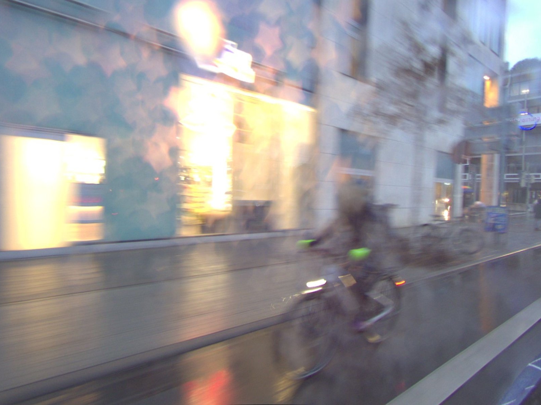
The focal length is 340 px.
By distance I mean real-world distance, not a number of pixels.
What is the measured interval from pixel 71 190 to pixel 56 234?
0.89m

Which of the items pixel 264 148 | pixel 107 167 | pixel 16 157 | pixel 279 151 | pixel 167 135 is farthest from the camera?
pixel 264 148

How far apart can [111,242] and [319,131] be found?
7.05m

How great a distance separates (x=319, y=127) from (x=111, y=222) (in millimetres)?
6916

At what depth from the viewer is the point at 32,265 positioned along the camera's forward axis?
625 centimetres

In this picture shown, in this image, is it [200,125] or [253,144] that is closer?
[200,125]

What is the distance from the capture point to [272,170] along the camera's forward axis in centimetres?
1028

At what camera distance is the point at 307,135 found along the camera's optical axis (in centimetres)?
1130

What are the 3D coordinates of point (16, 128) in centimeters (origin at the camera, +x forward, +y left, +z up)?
(614, 466, 130)

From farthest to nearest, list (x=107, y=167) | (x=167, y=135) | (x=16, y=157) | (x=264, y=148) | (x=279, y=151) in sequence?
(x=264, y=148)
(x=279, y=151)
(x=167, y=135)
(x=107, y=167)
(x=16, y=157)

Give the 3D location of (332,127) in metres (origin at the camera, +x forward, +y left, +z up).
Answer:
(11.33, -2.11, 2.44)

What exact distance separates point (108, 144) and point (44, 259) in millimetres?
2526

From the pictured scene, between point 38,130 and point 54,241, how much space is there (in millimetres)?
2082

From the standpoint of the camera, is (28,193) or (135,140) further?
(135,140)

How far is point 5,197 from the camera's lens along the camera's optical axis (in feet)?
20.0

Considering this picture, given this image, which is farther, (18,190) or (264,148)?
(264,148)

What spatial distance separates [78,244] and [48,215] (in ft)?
2.59

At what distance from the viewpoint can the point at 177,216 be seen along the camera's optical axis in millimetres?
8231

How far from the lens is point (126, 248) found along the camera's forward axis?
7411mm

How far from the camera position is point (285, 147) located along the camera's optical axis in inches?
524

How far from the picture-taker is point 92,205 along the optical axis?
7.05 metres

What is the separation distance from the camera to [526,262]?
8323 millimetres

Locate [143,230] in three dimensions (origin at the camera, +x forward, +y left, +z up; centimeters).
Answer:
(771, 290, -61)
